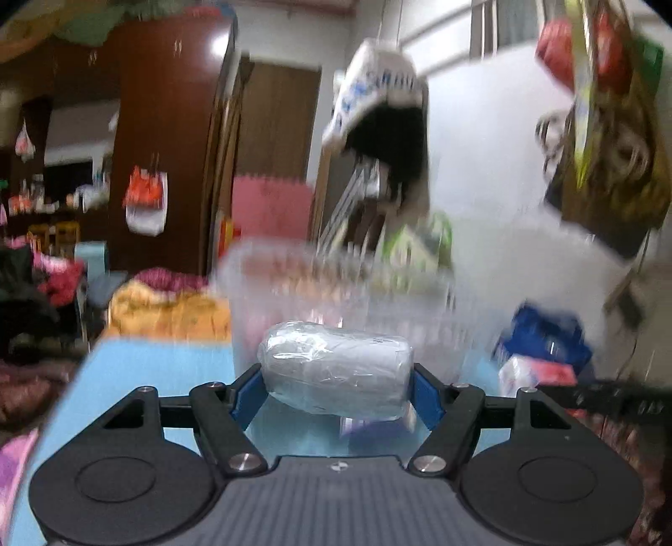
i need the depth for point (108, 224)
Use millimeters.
1892
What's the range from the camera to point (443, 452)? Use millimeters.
61
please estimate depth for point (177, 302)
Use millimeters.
1033
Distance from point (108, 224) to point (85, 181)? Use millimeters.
592
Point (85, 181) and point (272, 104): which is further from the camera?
point (272, 104)
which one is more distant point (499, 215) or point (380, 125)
point (380, 125)
